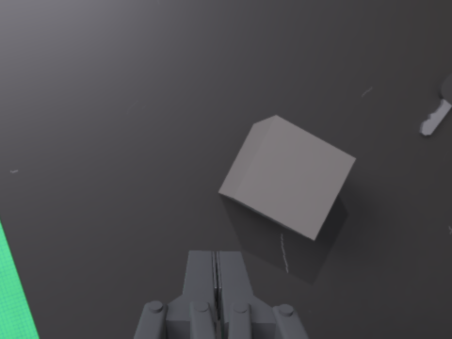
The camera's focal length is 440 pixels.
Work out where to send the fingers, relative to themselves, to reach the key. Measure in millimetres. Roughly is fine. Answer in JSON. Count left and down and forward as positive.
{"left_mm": -160, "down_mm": -41, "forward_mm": 138}
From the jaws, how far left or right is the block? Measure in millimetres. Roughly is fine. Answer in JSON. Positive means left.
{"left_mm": -41}
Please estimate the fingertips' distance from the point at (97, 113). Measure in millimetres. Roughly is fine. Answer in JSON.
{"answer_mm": 139}
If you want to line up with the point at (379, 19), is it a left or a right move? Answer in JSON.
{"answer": "right"}
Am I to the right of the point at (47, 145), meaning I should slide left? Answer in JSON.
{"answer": true}
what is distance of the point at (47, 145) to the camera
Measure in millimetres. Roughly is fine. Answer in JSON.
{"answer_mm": 276}
